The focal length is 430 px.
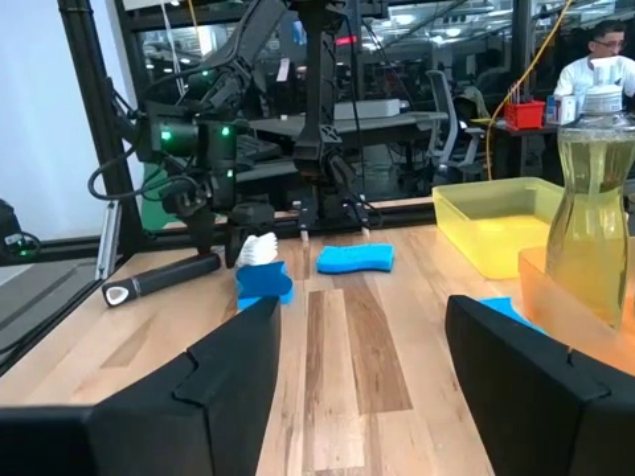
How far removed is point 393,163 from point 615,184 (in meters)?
3.207

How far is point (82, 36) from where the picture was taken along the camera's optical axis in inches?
26.38

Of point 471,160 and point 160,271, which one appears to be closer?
point 160,271

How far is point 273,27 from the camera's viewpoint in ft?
2.033

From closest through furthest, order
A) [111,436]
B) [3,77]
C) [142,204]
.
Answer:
[111,436] < [142,204] < [3,77]

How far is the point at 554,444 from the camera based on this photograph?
64 mm

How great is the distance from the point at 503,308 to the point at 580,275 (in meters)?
0.083

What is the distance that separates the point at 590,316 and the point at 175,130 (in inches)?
19.33

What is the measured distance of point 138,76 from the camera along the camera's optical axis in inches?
143.26

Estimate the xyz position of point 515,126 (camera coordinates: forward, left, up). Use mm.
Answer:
(2288, -1072, 605)

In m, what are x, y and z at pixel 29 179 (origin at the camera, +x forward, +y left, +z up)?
(3.133, 2.078, 0.425)

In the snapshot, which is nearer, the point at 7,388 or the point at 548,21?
the point at 7,388

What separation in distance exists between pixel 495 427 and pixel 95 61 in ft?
2.579

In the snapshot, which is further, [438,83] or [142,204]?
[438,83]

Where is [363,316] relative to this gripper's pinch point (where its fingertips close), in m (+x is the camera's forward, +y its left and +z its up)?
(0.375, -0.038, -0.070)

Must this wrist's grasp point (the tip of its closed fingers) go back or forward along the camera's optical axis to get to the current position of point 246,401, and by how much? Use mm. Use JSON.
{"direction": "back", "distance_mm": 33}

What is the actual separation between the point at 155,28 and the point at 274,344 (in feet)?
13.943

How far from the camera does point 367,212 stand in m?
0.789

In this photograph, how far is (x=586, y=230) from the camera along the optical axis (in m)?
0.361

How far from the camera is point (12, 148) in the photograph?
3.009 m

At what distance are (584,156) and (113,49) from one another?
3905 millimetres

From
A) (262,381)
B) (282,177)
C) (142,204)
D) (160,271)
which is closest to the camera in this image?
(262,381)

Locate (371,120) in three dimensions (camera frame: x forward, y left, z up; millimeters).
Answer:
(1216, -153, 332)

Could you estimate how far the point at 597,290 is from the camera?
371 mm

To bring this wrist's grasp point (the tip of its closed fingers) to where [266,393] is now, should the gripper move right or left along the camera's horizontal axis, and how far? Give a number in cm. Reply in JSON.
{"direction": "left", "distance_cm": 2.4}

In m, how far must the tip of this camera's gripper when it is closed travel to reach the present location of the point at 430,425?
0.256

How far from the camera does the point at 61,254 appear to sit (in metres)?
0.812
